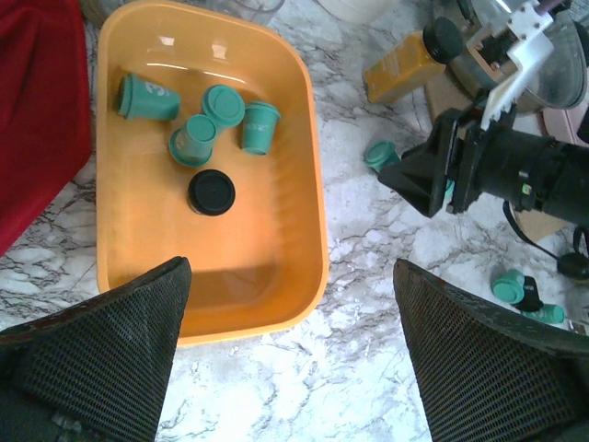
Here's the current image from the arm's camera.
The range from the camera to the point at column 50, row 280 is 10.0 inches.
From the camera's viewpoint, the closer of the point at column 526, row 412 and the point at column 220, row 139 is the point at column 526, row 412.
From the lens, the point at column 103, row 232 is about 8.4 inches away.
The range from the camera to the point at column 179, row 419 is 10.9 inches.
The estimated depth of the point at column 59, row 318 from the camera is 3.4 inches.
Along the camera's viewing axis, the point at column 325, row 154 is 15.2 inches out.
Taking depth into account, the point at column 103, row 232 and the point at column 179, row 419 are 6.3 inches apart.
